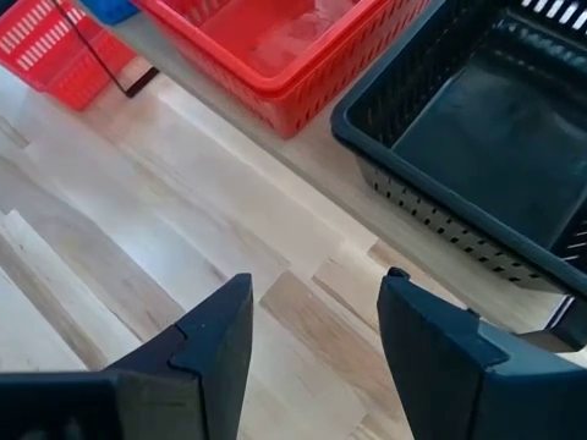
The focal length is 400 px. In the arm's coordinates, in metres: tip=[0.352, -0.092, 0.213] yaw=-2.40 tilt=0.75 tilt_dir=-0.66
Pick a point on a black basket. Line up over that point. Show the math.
Black basket: at (530, 135)
Going straight down, the gripper lands at: (335, 346)
Gap right in the image ≈ 0.101 m
Gap up in the image ≈ 0.087 m
Image right, in the arm's axes = (cos(yaw), sin(yaw)) = (cos(-2.40), sin(-2.40)) = (-0.737, -0.675)
Image up, in the arm's axes = (-sin(yaw), cos(yaw)) = (0.675, -0.737)
Move = gap right · image right + gap up · image up = 0.101 · (-0.737, -0.675) + 0.087 · (0.675, -0.737) = (-0.016, -0.132) m
Goal = tip + move = (0.352, -0.092) + (-0.016, -0.132) = (0.336, -0.224) m
Distance to move = √((-0.016)² + (-0.132)²) = 0.133 m
Already lined up (within 0.02 m)? 0.133 ≥ 0.02, so no
